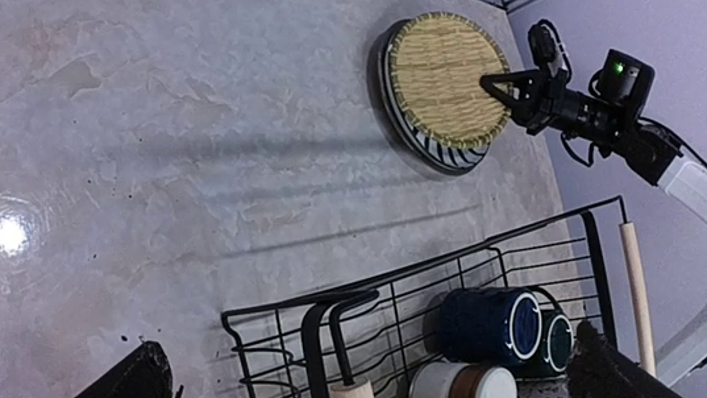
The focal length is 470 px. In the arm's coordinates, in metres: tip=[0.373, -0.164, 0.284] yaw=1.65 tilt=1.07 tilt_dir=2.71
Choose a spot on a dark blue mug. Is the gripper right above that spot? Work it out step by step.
Dark blue mug: at (487, 324)
Where the gripper would land: (113, 329)
Gap right in the image ≈ 0.327 m
Gap up in the image ≈ 0.008 m
Image right, in the arm's axes = (cos(yaw), sin(yaw)) = (cos(1.65), sin(1.65)) = (-0.079, 0.997)
Image up, in the arm's axes = (-sin(yaw), cos(yaw)) = (-0.997, -0.079)
Move = gap right × image right + gap up × image up = 0.327 × (-0.079, 0.997) + 0.008 × (-0.997, -0.079) = (-0.034, 0.325) m
Goal = tip + move = (0.373, -0.164) + (-0.034, 0.325) = (0.339, 0.161) m
Distance to move = √((-0.034)² + 0.325²) = 0.327 m
Lined up (within 0.02 m)? 0.327 ≥ 0.02, so no
